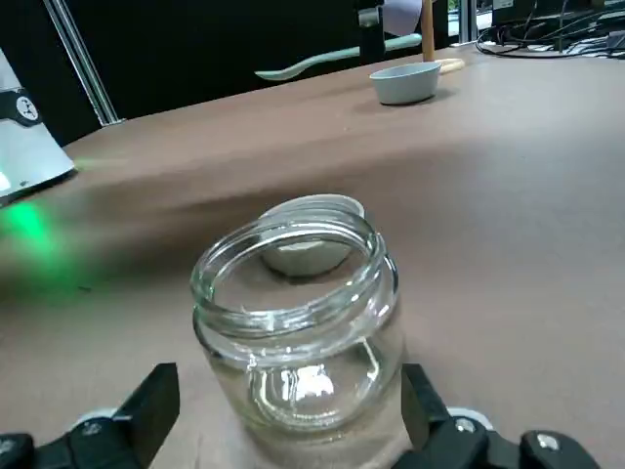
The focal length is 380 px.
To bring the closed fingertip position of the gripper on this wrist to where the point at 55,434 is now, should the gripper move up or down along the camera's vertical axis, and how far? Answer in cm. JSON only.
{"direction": "down", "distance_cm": 4.1}

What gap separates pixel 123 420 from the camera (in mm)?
105

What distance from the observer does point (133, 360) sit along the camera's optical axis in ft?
0.711

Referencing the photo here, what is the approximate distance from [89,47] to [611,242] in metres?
1.389

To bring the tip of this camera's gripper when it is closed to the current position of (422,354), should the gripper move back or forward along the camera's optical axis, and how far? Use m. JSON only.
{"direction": "forward", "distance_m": 0.022}

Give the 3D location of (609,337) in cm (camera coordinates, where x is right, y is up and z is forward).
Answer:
(13.0, -4.5, 16.5)

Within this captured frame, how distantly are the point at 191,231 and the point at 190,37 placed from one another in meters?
0.997

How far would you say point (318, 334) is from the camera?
14.5 cm

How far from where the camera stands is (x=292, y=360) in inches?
5.81

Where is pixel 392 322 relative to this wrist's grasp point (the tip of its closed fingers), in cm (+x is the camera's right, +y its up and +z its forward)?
(4.4, 1.5, 1.7)

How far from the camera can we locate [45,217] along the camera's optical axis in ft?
1.612

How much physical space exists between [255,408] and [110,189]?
496mm

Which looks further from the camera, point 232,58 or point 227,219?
point 232,58

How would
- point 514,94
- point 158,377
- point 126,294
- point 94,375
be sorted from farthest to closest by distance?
point 514,94, point 126,294, point 94,375, point 158,377

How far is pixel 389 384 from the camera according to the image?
0.162 metres

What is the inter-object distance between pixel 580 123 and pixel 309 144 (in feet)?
1.039

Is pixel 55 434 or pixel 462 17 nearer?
pixel 55 434

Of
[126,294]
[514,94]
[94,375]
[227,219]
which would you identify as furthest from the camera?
[514,94]

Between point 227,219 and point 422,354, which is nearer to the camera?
point 422,354

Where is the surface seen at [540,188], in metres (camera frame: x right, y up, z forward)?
(0.175, 0.037, 0.290)

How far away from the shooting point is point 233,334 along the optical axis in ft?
0.496

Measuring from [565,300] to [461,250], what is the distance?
0.220 feet

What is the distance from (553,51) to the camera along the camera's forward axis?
2.466 ft

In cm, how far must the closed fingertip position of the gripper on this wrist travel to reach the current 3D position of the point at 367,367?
3.1

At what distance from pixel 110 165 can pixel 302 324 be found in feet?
2.194

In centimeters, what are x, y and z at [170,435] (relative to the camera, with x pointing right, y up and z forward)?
(-6.4, -8.9, 16.8)

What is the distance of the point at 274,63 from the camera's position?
1.147 meters
